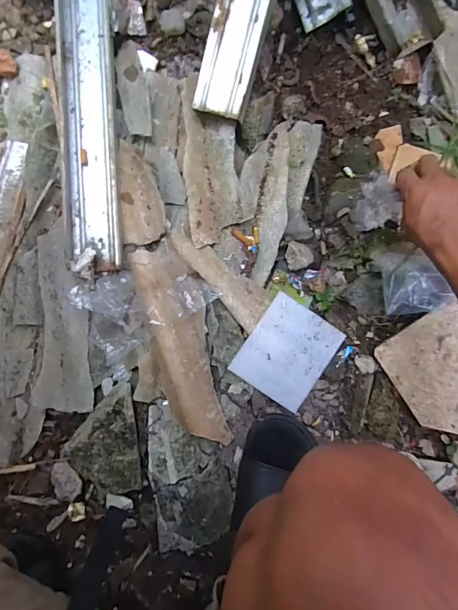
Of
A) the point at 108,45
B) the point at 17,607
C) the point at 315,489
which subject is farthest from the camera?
the point at 108,45

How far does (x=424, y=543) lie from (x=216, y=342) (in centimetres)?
40.3

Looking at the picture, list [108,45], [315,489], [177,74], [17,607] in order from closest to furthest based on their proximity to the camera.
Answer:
[315,489], [17,607], [108,45], [177,74]

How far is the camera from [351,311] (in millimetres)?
570

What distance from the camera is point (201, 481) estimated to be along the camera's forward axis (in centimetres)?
52.3

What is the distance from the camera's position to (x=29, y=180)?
52.7 centimetres

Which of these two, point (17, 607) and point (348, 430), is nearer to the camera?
point (17, 607)

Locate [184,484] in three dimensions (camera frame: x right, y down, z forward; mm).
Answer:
(-61, 247, 514)

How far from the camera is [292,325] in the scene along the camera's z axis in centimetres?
53.7

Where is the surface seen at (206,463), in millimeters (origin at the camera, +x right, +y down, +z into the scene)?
(-32, 226, 529)

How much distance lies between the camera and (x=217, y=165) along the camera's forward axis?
1.815 feet

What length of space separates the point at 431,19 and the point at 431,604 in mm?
658

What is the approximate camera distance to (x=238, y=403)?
55.1cm

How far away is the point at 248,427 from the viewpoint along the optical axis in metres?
0.551

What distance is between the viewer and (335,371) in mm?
553

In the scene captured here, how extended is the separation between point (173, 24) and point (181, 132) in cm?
17.7

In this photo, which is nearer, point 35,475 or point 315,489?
point 315,489

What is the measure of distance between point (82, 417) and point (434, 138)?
69.0cm

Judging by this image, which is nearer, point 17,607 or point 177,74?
point 17,607

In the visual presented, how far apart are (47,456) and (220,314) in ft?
1.083

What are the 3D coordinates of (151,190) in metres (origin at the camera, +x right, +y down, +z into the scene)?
(-0.116, -0.171, 0.537)

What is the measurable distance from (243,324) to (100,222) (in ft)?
0.849

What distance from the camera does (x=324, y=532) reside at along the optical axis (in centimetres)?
16.9
